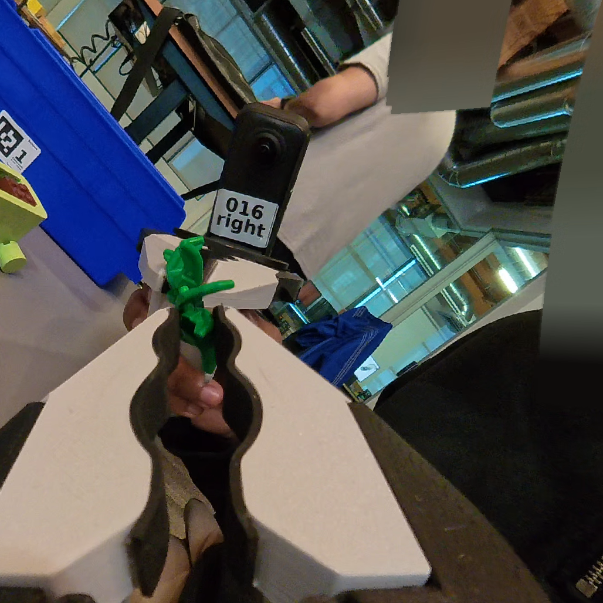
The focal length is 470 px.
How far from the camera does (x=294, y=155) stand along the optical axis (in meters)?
0.29

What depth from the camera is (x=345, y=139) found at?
4.669 ft

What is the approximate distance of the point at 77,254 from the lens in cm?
39.0

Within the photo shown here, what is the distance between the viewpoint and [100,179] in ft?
1.24

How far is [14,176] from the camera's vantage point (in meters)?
0.26

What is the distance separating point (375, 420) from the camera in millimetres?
94
